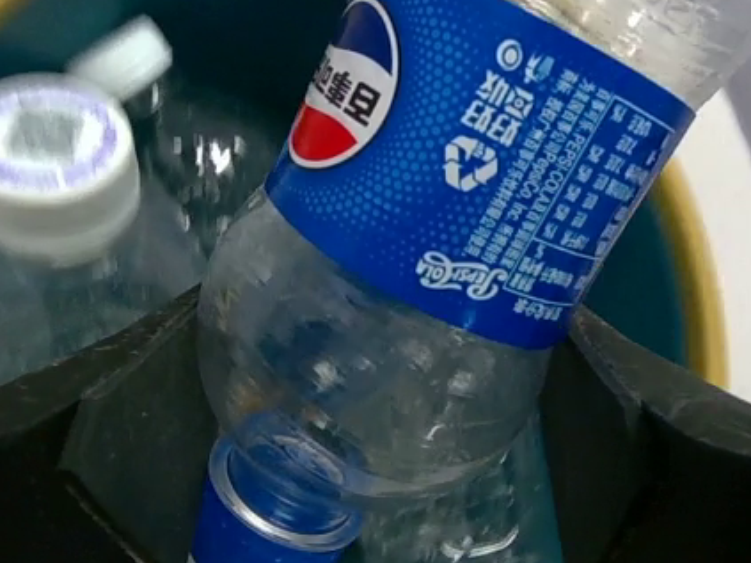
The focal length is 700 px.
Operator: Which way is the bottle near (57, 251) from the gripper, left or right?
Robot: left
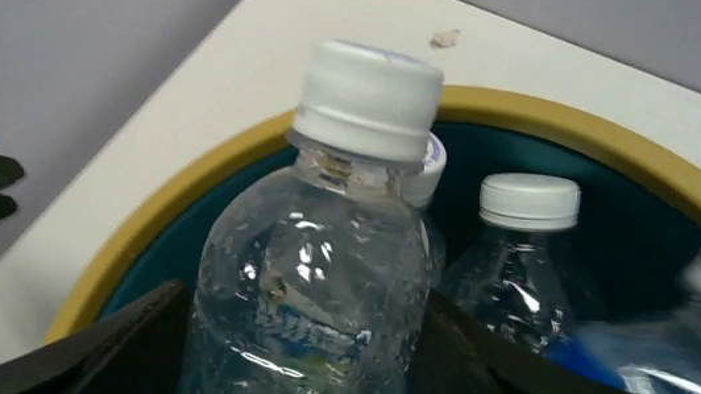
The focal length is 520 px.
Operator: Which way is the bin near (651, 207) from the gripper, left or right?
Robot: right
